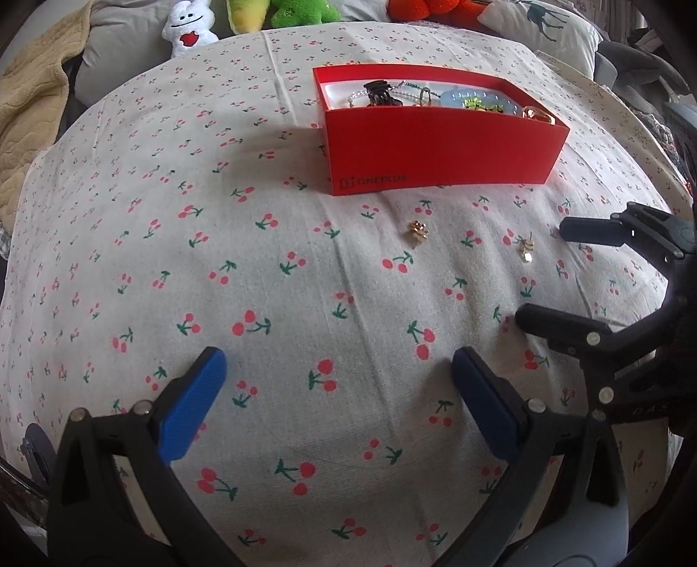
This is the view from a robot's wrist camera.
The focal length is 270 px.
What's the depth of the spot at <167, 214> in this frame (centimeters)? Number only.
14.7

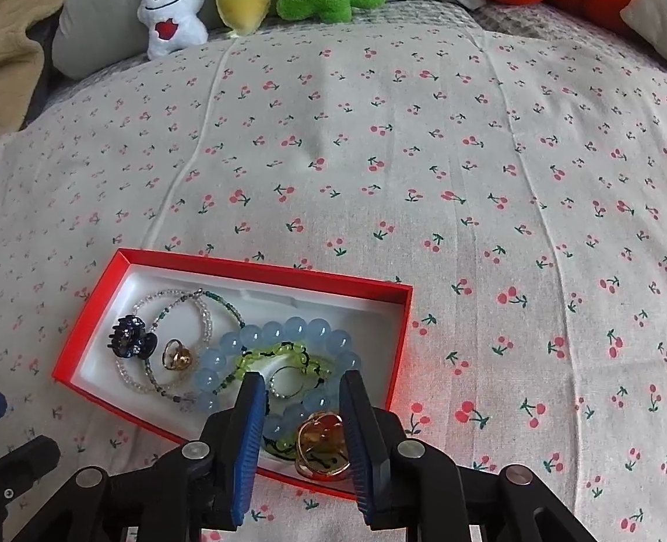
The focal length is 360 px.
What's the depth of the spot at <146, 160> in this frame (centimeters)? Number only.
32.7

